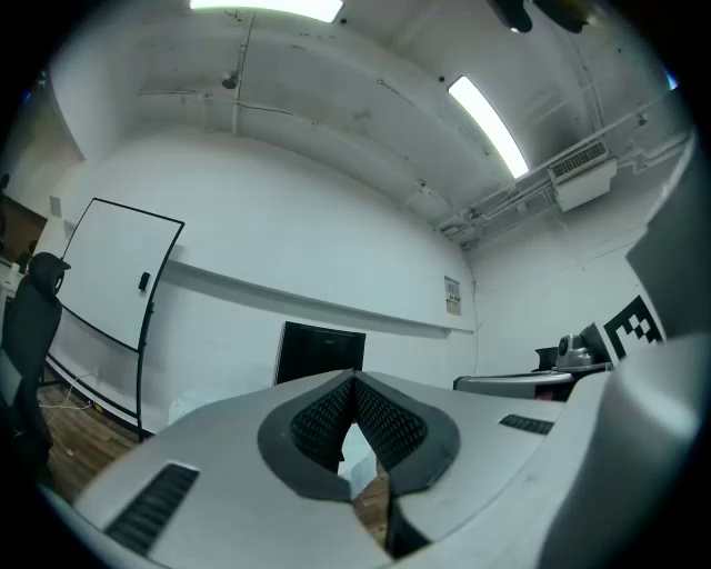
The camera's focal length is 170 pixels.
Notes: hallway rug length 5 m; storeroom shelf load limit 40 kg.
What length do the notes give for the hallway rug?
5 m
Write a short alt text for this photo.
A fisheye view past a grey and black gripper into a white-walled room with a whiteboard on a stand.
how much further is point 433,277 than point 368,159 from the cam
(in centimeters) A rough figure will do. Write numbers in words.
Forty-seven centimetres.
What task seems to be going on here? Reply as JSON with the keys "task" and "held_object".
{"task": "unclear; the gripper is pointed into a room and isn't visibly working on anything", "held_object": null}
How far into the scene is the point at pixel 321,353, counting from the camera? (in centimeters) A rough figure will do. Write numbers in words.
Seventy-two centimetres.
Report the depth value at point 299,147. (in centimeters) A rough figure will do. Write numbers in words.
One hundred fifty-two centimetres.
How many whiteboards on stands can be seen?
There is one whiteboard on a stand, at the left.
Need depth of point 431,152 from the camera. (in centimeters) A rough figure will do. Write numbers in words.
One hundred fifty-one centimetres.
